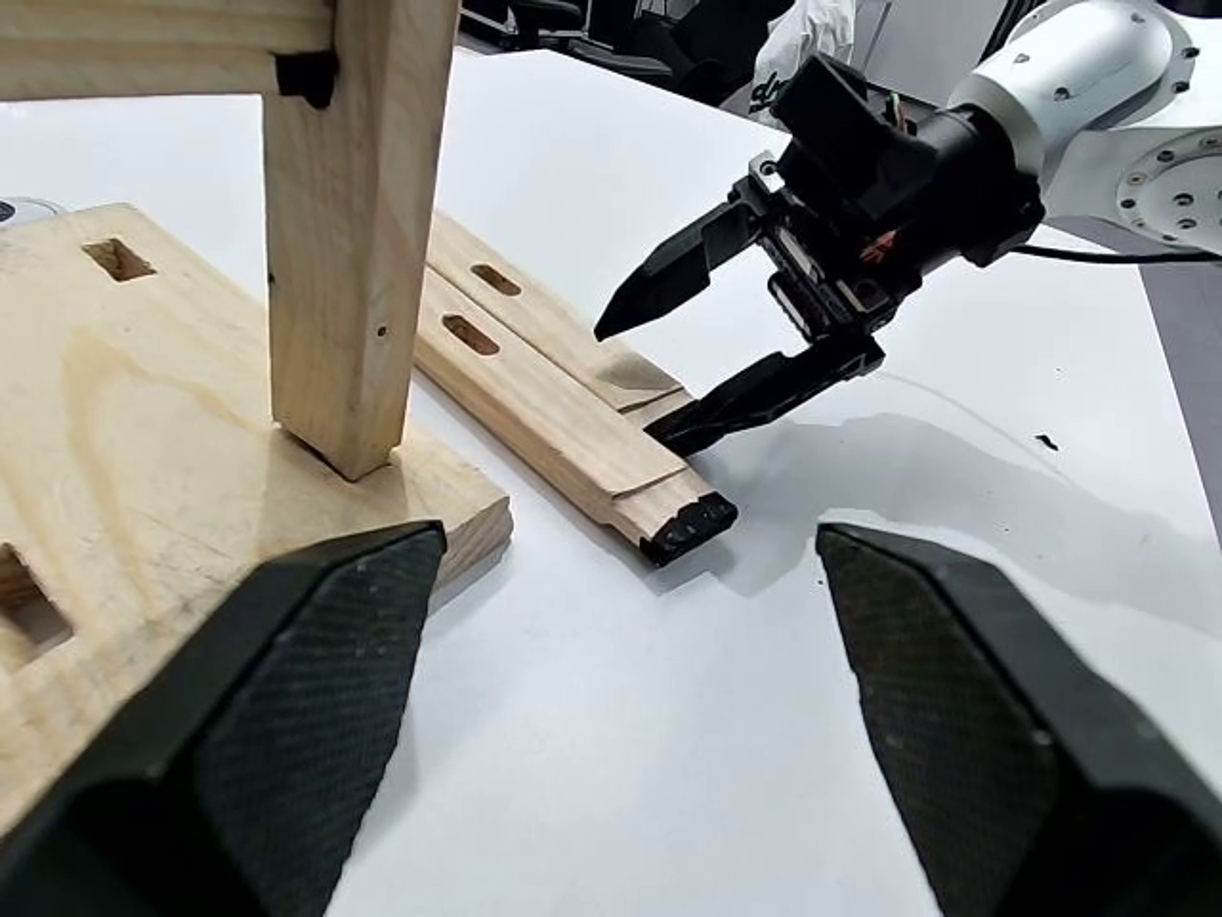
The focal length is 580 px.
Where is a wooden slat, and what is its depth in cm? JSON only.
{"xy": [354, 163], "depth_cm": 11.4}
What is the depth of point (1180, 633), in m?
0.219
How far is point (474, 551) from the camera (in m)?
0.181
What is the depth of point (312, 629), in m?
0.062
